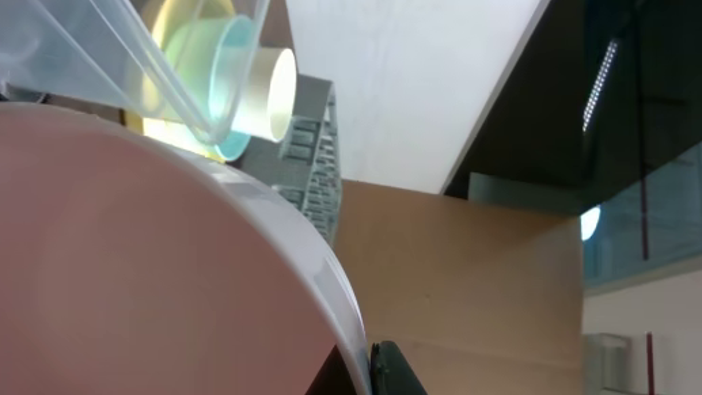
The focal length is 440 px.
What's farther from the viewpoint: the point at (101,274) or the spot at pixel (660,295)?
the spot at pixel (660,295)
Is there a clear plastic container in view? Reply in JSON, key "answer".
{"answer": "yes"}
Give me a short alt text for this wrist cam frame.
A large pinkish round-edged object fills the lower left, with a clear plastic container, pastel cups and a gray basket behind it.
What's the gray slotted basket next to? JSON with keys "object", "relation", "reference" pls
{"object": "gray slotted basket", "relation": "next to", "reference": "pastel cups"}
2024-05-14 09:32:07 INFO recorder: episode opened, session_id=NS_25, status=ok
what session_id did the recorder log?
The recorder logged session_id NS_25.
